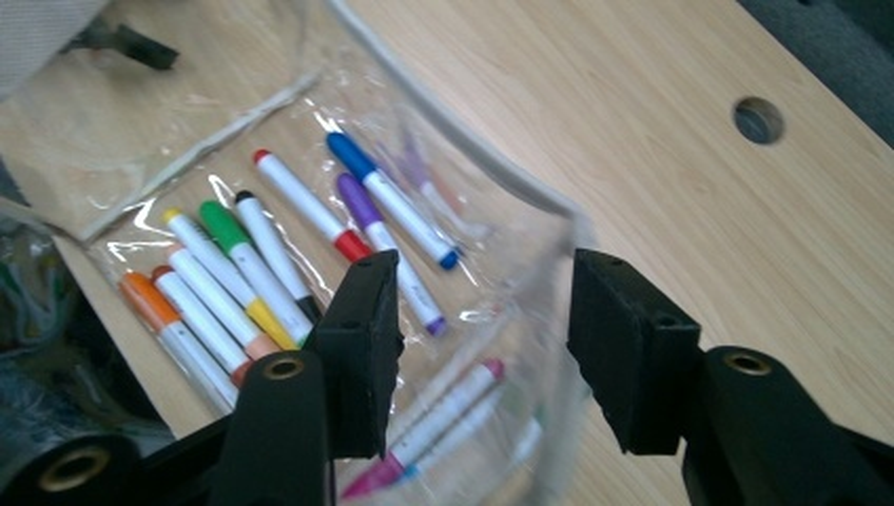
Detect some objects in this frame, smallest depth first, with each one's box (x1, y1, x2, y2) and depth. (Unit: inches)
- magenta marker: [342, 358, 504, 498], 11.2 in
- orange marker: [118, 272, 238, 413], 11.5 in
- blue marker: [401, 388, 504, 481], 11.7 in
- yellow marker: [162, 209, 297, 350], 12.0 in
- green marker: [198, 200, 312, 346], 12.1 in
- purple marker: [337, 173, 447, 337], 12.1 in
- red marker: [253, 150, 371, 261], 12.8 in
- clear plastic pouch: [0, 0, 595, 504], 13.0 in
- blue marker: [327, 133, 458, 270], 13.0 in

